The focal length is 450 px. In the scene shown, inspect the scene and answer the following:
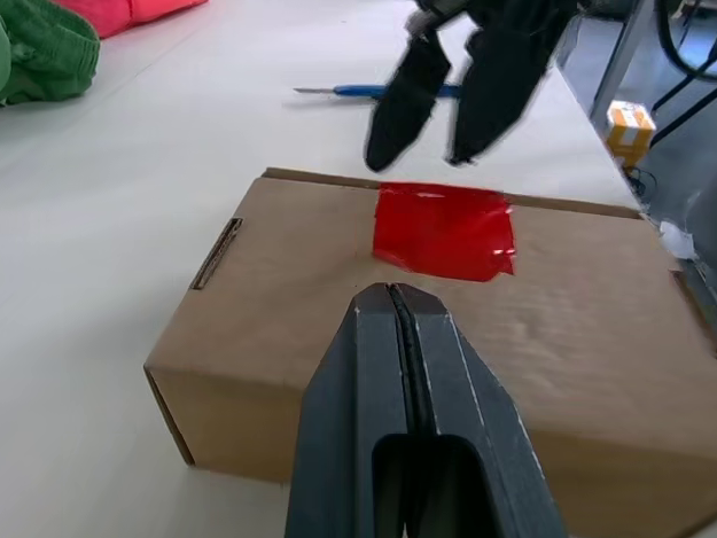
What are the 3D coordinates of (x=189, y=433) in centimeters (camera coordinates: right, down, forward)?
(-4.9, 4.8, 13.0)

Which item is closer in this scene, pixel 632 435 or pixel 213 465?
pixel 632 435

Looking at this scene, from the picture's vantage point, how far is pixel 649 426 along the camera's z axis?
0.09m

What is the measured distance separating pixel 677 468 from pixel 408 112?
0.18 meters

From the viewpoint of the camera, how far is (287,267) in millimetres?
130

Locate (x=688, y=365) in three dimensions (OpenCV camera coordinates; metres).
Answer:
(0.079, 0.023, 0.107)

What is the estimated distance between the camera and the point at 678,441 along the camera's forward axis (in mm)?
92

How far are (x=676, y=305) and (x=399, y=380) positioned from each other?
10.1cm

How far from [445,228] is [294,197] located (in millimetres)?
54

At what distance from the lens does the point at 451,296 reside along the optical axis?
0.12 meters

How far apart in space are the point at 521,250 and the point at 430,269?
0.03 metres

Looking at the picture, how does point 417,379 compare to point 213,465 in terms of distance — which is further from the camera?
point 213,465

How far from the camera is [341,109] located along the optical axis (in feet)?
1.14

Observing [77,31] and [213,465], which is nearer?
[213,465]

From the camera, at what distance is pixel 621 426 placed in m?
0.09

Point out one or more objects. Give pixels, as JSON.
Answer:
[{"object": "slim blue cutter", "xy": [368, 93]}]

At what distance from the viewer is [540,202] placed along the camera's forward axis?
0.15m

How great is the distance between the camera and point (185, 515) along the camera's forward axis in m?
0.13
